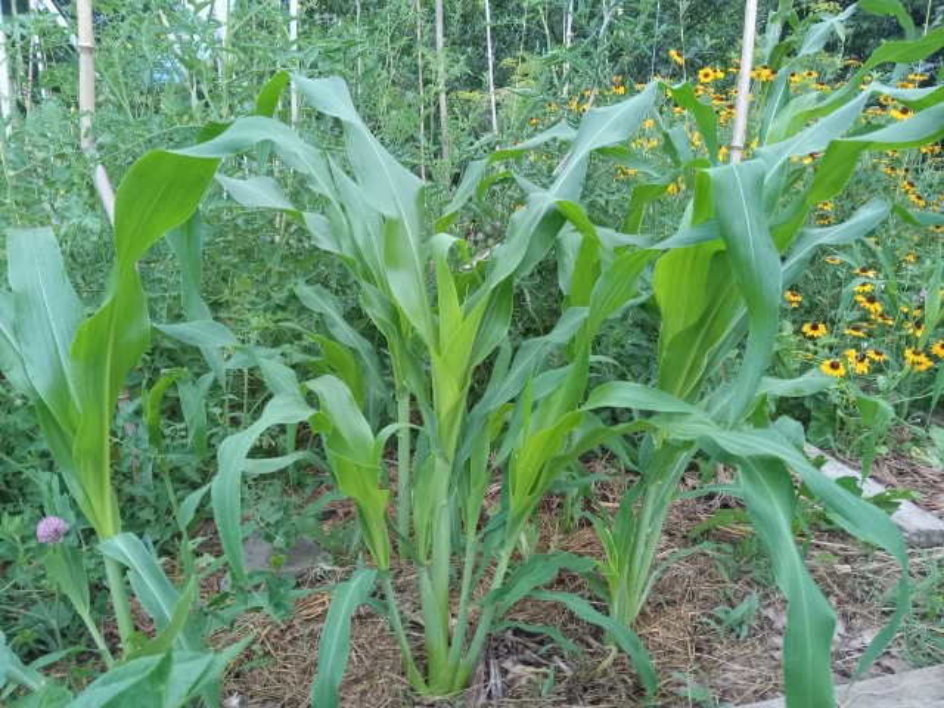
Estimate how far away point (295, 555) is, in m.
1.880
